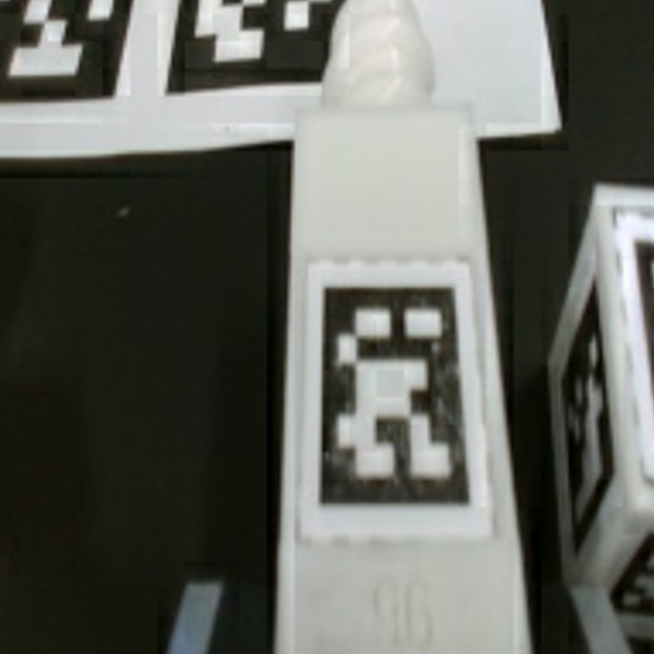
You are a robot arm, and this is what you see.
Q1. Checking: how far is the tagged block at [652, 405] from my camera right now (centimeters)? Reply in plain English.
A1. Approximately 7.1 centimeters.

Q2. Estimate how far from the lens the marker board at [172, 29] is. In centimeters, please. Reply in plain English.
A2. Roughly 14.7 centimeters from the viewpoint.

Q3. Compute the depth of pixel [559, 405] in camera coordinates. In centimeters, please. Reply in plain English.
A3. Depth: 9.5 centimeters.

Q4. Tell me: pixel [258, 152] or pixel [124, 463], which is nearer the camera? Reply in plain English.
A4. Going with pixel [124, 463].

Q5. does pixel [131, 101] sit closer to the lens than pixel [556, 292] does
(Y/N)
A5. N

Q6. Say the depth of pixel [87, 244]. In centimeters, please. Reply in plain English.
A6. 12.6 centimeters.

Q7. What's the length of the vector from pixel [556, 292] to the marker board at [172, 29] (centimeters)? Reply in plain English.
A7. Just about 10.4 centimeters.

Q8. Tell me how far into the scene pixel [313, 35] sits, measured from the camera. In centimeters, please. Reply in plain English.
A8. Around 14.2 centimeters.

